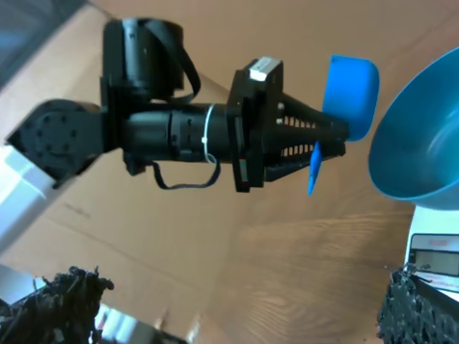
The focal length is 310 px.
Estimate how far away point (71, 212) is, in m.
0.802
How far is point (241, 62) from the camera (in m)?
0.877
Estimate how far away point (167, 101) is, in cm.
28.2
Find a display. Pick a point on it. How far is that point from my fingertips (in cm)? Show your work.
Where the fingertips would meet: at (244, 286), depth ≈ 9.5 cm
Display: at (444, 261), depth ≈ 30.1 cm
Ahead = object depth − fingertip depth = 30.1 − 9.5 = 20.6 cm
Right of the fingertips ≈ 19.3 cm
Down from the fingertips ≈ 5.2 cm
Total distance = √(ahead² + right² + down²) = √(20.6² + 19.3² + 5.2²) = 28.7 cm
